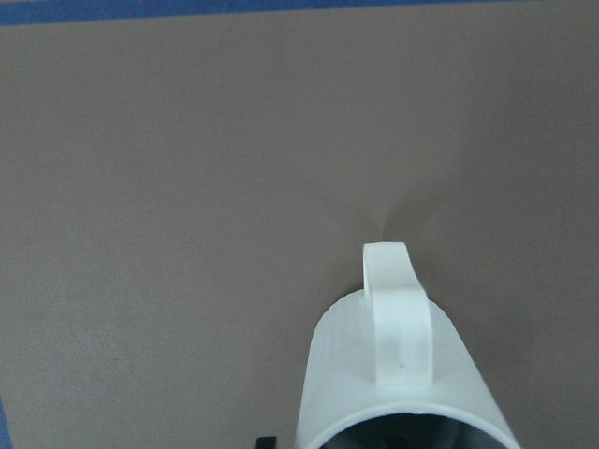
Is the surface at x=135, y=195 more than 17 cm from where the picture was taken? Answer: yes
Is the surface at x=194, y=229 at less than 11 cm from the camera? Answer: no
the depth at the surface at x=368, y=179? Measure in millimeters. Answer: 209 mm
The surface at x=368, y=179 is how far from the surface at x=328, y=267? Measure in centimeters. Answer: 5.0 cm
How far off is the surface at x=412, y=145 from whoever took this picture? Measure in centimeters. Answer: 20.3 cm
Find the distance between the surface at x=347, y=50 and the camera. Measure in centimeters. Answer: 19.5 cm
